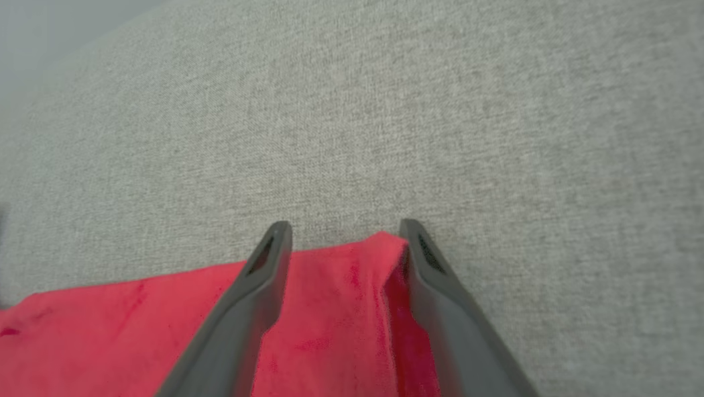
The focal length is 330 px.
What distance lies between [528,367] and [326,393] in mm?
59

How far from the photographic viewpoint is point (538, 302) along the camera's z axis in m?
0.09

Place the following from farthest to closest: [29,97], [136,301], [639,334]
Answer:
[29,97]
[136,301]
[639,334]

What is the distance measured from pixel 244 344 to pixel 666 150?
122mm

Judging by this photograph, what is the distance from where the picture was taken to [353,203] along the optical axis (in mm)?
119

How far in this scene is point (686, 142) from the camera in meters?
0.09

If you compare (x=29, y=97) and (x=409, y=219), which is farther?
(x=29, y=97)

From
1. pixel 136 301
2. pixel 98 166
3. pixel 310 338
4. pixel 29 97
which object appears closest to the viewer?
pixel 310 338

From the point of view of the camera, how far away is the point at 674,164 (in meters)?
0.09

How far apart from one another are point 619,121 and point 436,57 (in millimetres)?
61

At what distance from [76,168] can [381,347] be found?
0.20m

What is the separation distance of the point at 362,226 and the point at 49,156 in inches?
8.66

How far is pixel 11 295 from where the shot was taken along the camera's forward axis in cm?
17.6

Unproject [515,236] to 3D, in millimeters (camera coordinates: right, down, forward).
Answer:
(48, 11, 100)

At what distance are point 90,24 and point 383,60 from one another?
689mm

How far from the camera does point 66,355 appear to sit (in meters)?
0.15

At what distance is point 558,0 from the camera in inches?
4.56

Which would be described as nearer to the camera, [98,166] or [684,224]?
[684,224]

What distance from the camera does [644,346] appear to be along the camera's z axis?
84 millimetres

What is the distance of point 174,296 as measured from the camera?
13.2 cm

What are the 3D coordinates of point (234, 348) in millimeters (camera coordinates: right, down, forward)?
(-25, 32, 68)

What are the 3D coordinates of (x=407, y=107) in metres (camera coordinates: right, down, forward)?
(0.020, -0.033, 0.122)

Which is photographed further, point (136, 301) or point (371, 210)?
point (136, 301)
